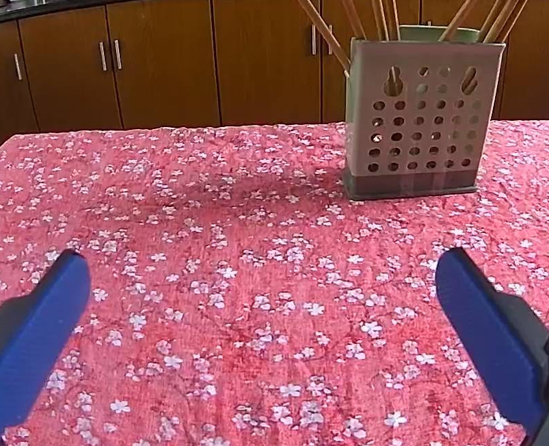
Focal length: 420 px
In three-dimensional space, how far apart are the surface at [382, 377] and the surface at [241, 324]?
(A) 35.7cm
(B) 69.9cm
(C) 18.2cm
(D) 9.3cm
D
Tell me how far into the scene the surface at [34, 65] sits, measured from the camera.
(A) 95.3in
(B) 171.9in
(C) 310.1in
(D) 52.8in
D
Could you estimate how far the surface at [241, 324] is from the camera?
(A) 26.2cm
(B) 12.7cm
A
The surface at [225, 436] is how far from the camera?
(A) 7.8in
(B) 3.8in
A
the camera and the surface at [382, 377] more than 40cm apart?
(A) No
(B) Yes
A
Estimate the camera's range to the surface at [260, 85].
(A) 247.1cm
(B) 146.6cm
B
